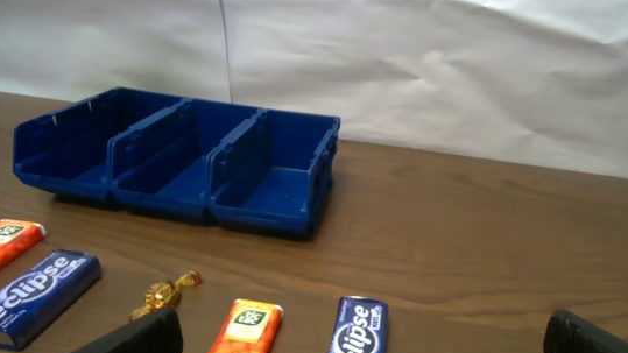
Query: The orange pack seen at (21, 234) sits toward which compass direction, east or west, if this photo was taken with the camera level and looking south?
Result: east
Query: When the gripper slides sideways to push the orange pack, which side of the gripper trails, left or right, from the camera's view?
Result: right
